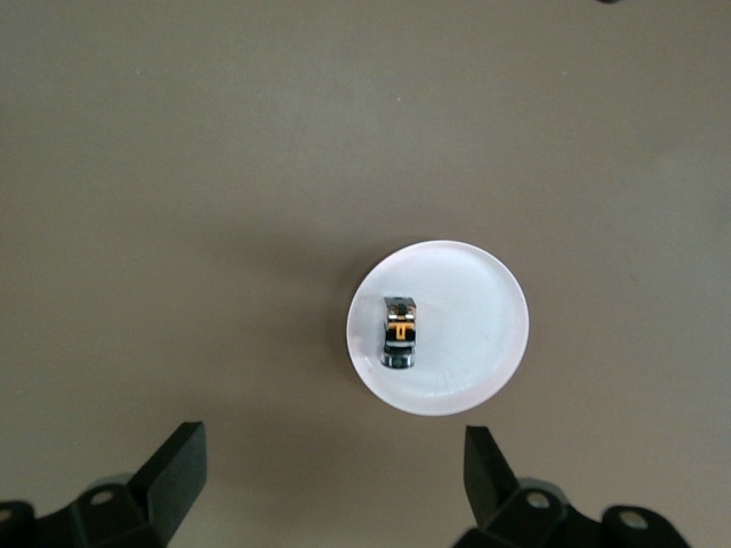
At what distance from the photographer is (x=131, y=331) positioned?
0.45 meters

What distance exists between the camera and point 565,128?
1.404ft

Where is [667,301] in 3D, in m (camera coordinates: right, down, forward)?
(0.321, 0.028, 0.470)

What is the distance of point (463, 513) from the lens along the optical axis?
51.4 centimetres

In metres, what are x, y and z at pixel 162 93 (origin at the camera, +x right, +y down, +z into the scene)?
(-0.190, -0.169, 0.406)

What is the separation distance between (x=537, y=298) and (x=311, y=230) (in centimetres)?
24.5

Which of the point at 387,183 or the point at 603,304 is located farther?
the point at 603,304

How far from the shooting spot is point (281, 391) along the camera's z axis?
473mm

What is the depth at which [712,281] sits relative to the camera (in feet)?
1.53

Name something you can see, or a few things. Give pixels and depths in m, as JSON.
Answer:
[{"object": "switch", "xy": [399, 332], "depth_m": 0.427}]

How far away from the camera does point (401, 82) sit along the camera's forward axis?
413mm

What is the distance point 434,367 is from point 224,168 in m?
0.29

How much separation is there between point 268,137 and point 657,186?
1.279ft

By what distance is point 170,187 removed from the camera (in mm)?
424

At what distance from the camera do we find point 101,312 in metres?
0.45

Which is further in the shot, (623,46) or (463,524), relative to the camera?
(463,524)

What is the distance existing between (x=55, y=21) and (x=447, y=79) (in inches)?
14.00
